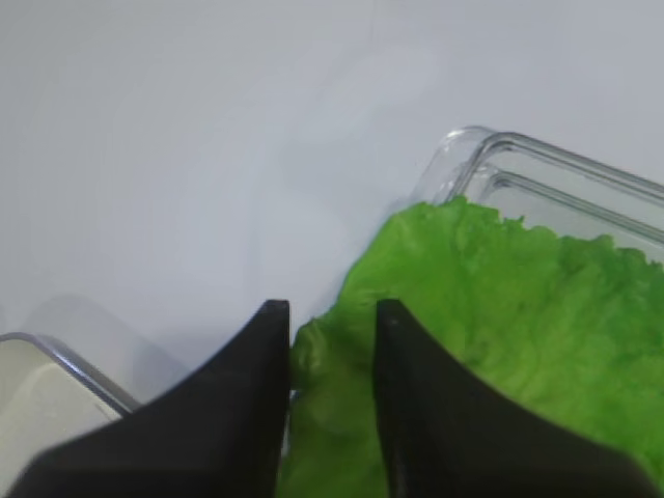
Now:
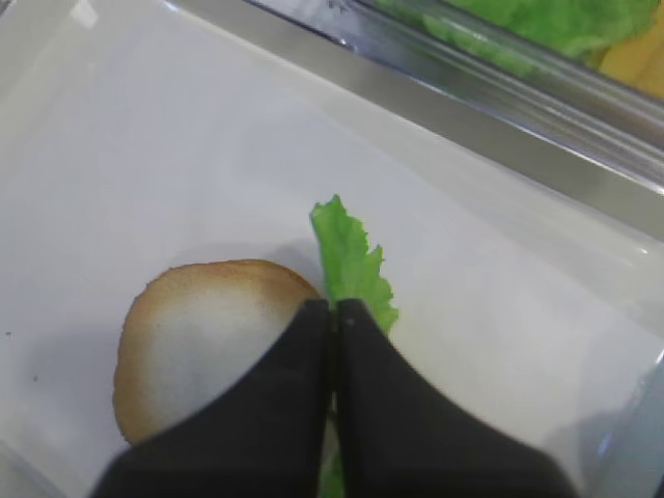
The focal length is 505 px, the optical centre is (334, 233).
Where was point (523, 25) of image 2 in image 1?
out of view
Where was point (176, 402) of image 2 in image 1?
out of view
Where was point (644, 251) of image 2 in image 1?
out of view
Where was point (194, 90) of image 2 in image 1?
out of view
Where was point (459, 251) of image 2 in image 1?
out of view
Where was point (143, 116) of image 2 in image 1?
out of view
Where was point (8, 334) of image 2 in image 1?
out of view
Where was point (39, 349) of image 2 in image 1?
out of view
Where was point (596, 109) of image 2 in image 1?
out of view
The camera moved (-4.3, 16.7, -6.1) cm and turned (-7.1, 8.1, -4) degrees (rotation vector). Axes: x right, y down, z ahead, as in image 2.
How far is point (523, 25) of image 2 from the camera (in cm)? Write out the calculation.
In image 1: out of view, so can't triangulate
Depth ≈ 20.8 cm
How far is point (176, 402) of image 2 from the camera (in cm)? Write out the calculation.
In image 1: out of view, so can't triangulate
Depth ≈ 20.8 cm
